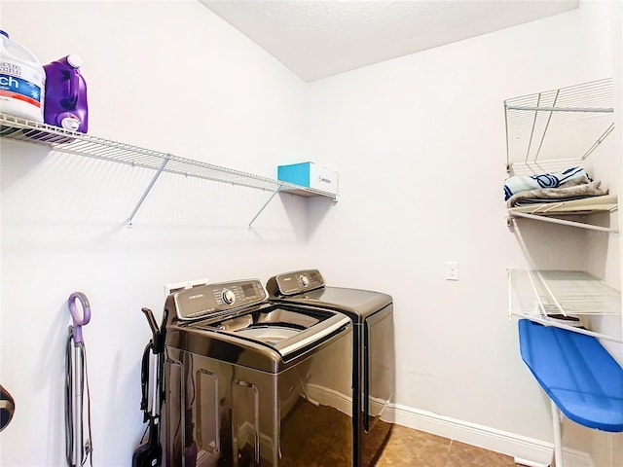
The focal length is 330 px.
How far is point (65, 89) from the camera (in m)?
1.05
